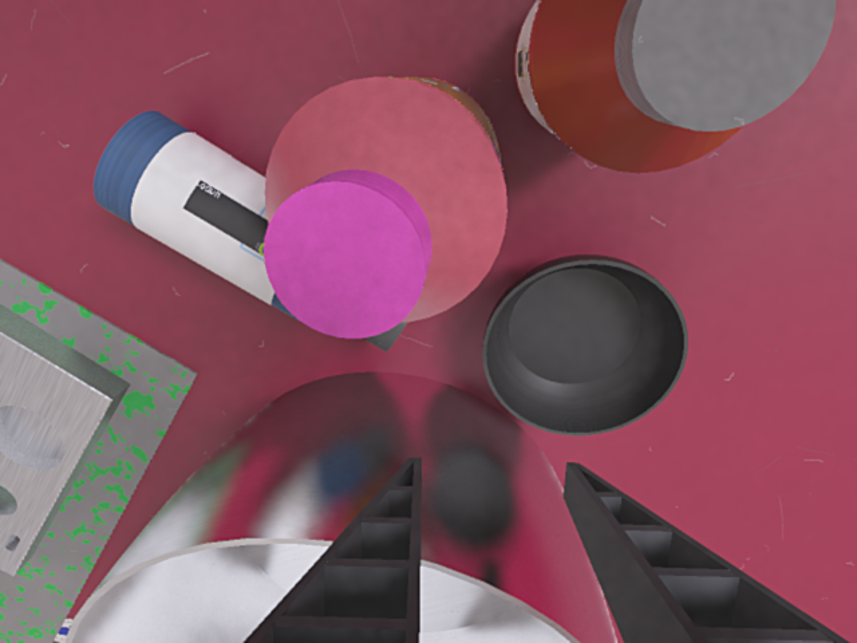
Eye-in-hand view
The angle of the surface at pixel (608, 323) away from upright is 90 deg.
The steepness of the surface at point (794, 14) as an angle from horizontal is 0 deg.
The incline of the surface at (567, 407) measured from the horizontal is 64 deg.
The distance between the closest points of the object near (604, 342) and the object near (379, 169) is 3 centimeters.
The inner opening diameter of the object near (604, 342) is 8 centimeters.
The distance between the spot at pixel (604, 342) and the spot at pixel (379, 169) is 16 centimeters.
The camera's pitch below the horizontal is 64 deg.
